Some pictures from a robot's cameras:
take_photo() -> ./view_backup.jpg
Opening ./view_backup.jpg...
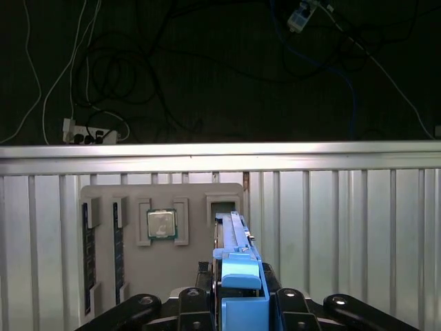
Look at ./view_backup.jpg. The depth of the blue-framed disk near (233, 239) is 6.9 inches.
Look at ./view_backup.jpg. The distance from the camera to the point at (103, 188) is 13.6 inches.
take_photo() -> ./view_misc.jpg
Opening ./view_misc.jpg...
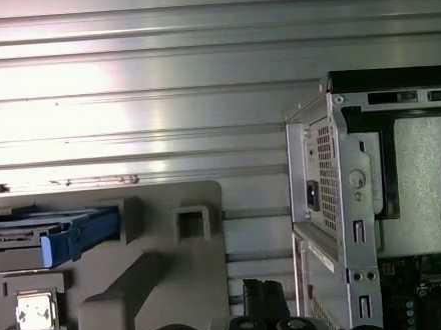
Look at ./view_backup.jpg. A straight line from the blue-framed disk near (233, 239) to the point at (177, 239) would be 7.1 inches long.
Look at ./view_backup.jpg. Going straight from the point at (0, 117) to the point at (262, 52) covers 46.2 inches.
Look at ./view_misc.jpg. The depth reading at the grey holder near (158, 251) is 14.6 inches.
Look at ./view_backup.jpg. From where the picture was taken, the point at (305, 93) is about 47.5 inches away.
